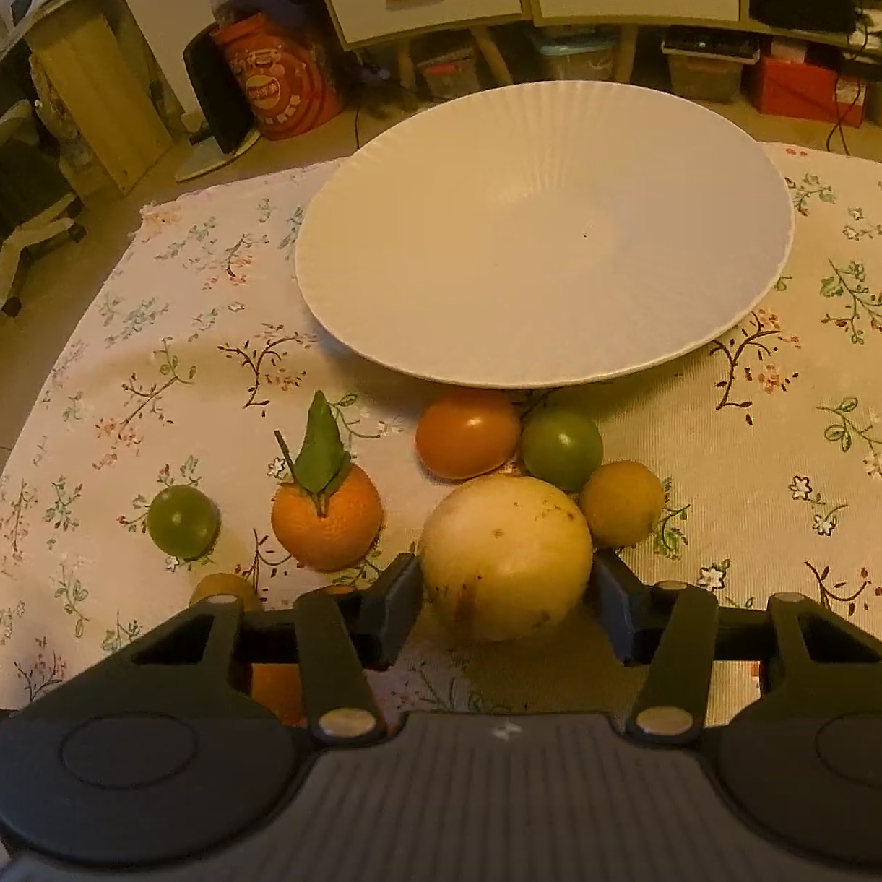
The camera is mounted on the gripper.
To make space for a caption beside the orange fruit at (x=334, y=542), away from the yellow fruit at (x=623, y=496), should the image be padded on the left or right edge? Left.
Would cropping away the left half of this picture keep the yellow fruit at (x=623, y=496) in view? Yes.
